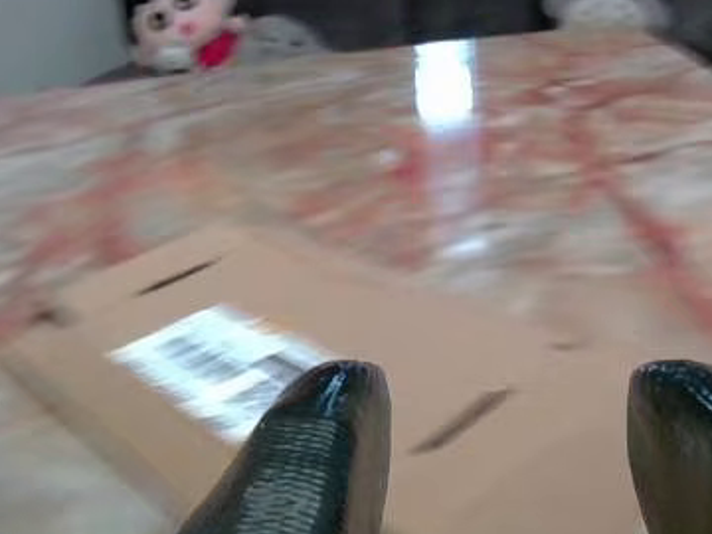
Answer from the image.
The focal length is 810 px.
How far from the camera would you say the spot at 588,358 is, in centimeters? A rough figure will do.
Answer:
Approximately 29 cm.
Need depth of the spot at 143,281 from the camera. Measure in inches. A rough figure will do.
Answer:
Around 16 in.
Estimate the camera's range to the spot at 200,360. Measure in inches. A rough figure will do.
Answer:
13 in from the camera.
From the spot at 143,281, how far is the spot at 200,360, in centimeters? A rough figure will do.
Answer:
I'd say 10 cm.
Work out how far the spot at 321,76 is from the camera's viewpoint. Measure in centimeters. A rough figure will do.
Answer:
About 88 cm.
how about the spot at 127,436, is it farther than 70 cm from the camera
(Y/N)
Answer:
N
